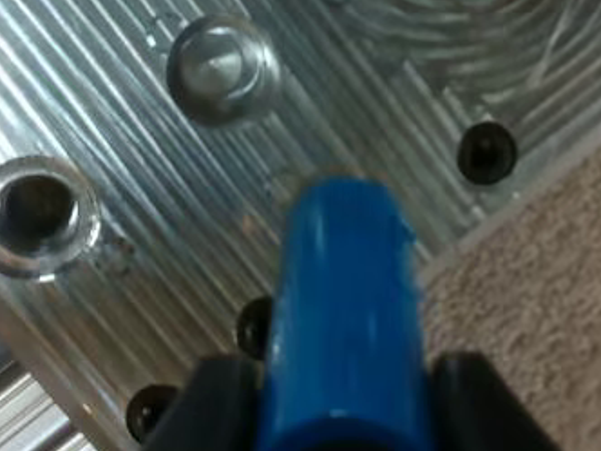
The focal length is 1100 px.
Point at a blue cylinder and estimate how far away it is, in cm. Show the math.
Location: (346, 357)
Endpoints: (267, 356), (422, 356)
Span in the image = 422 - 267 = 155 px
Real span ≈ 1.5 cm
Depth = focal length · real span / span in the image = 1100 · 1.5 / 155 = 10.6 cm
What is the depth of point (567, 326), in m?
0.250
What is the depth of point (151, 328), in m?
0.174
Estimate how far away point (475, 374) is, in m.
0.101
